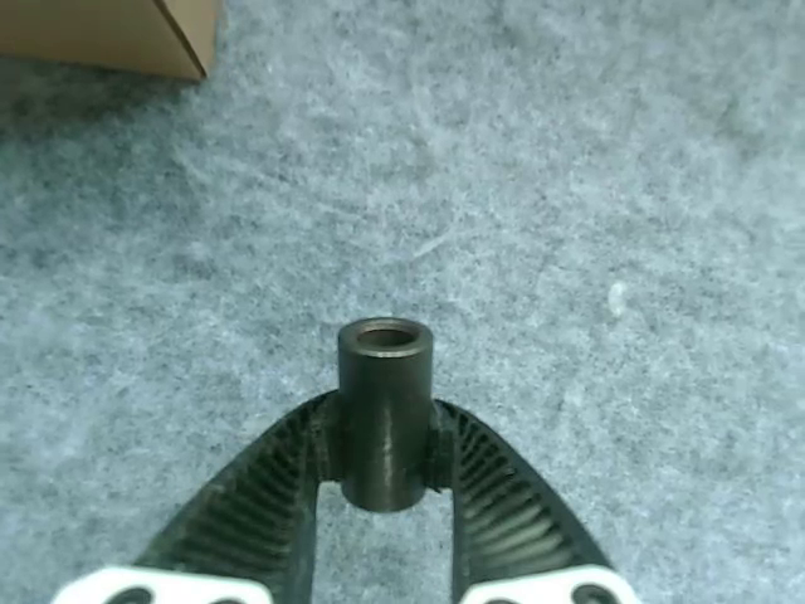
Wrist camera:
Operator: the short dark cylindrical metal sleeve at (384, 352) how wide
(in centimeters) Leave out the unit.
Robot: 1.7
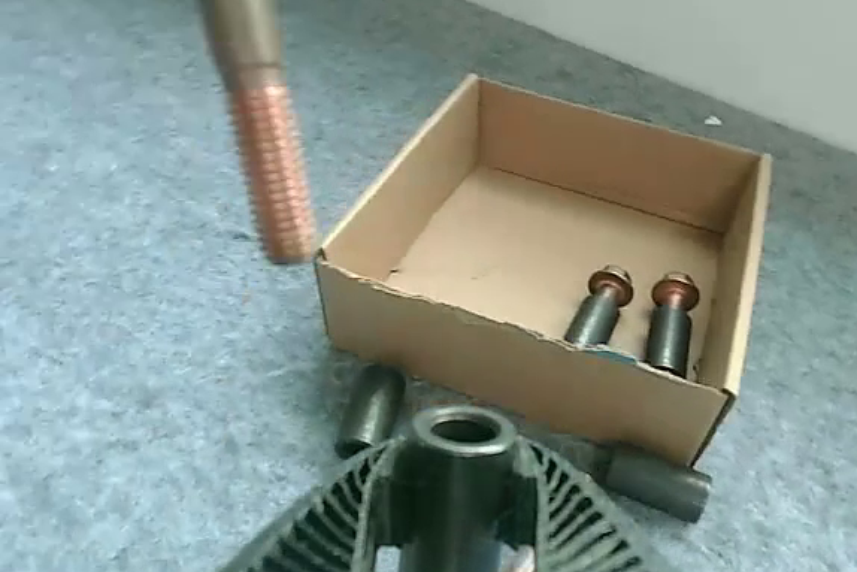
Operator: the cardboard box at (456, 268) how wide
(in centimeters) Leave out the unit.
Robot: 15.2
